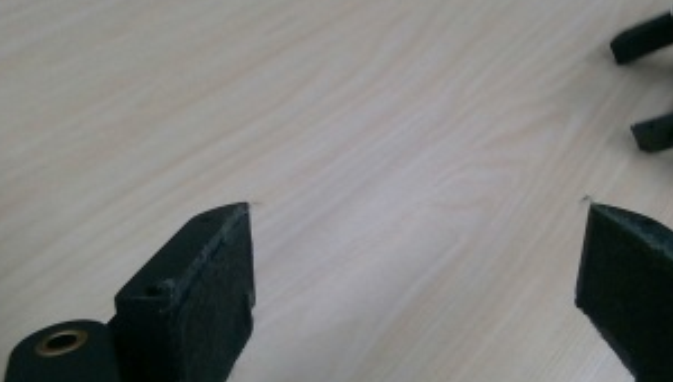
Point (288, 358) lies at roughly 0.22 metres from the camera.
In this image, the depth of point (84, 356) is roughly 0.06 metres.
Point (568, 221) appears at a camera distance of 0.26 metres.
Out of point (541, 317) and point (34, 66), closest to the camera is point (541, 317).
